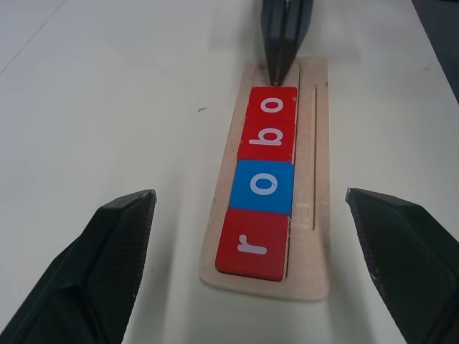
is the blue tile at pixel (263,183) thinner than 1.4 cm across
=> No
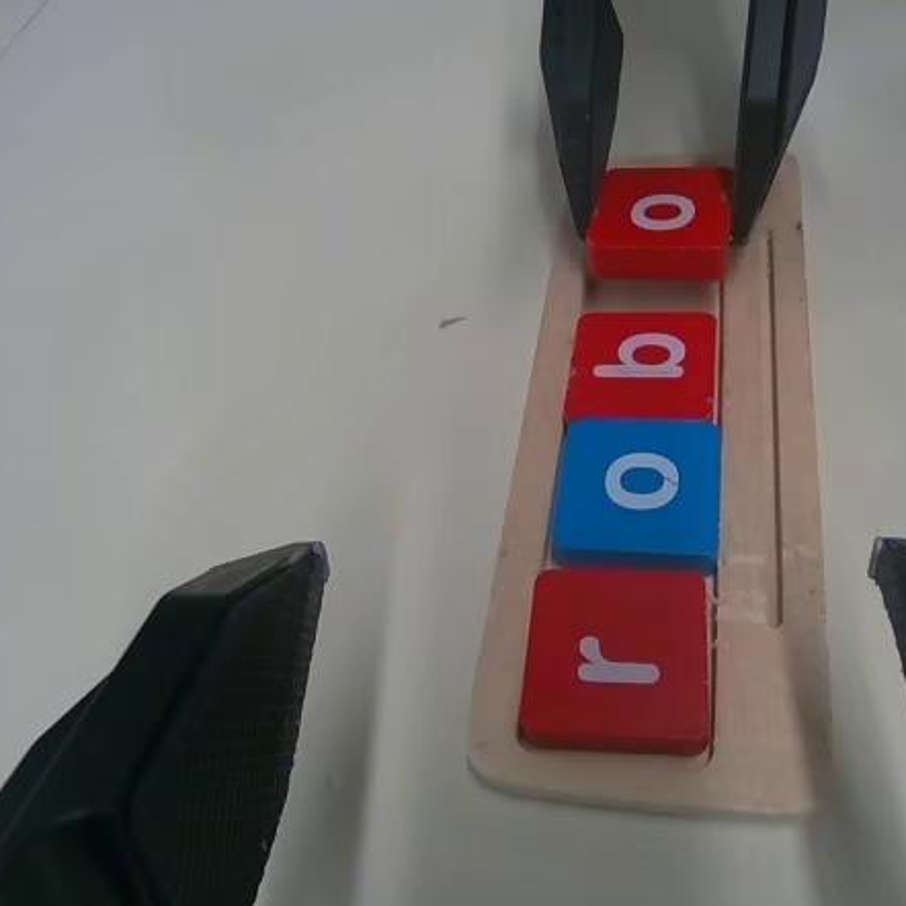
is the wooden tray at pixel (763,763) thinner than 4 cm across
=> No
